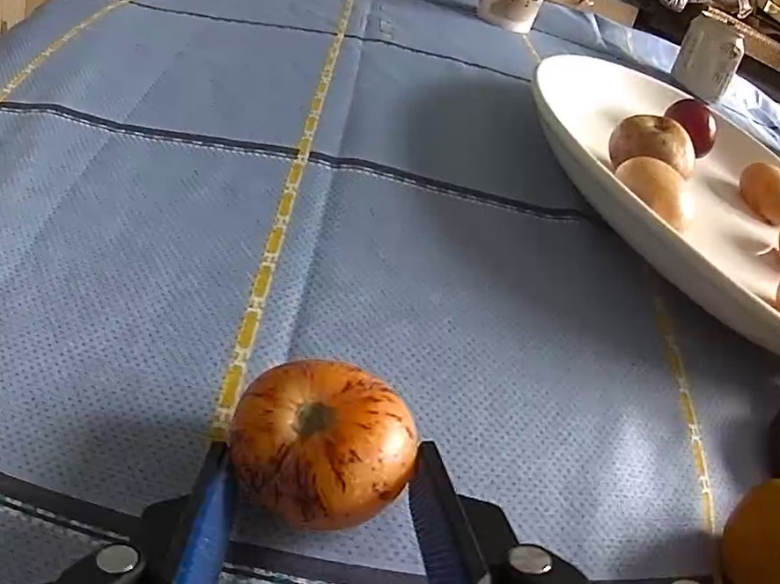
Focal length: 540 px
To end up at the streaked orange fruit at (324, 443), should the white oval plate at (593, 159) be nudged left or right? Left
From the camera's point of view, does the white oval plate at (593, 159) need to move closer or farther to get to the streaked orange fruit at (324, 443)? Closer
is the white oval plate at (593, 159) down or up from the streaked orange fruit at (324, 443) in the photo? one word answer Up
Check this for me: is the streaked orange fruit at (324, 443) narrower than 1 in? No
